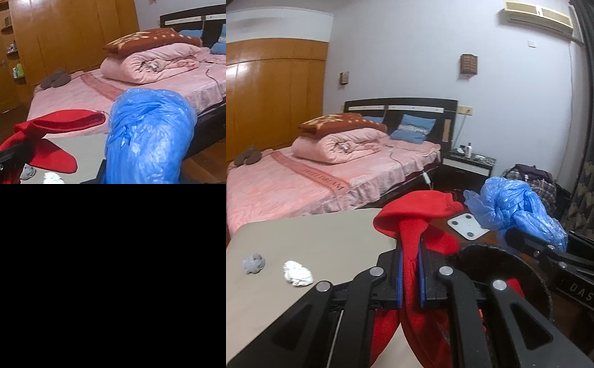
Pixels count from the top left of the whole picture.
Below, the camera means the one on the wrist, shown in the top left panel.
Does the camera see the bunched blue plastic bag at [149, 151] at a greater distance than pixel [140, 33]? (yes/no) No
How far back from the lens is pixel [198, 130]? About 1.10 m
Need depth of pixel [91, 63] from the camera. About 3.51 m
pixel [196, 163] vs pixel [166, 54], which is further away Pixel [166, 54]
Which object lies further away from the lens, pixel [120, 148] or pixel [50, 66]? Pixel [50, 66]
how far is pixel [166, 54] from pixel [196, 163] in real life About 0.78 m
